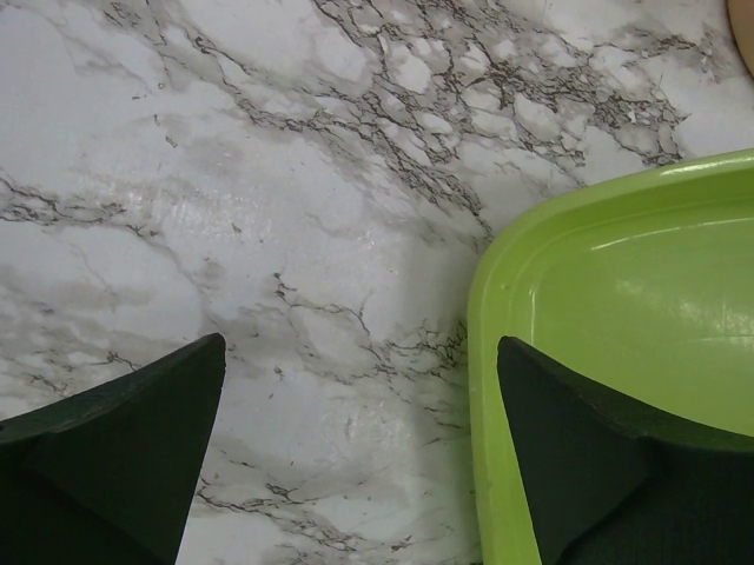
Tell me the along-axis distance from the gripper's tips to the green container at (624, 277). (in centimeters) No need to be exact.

9 centimetres.

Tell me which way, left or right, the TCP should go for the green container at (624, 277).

Right.

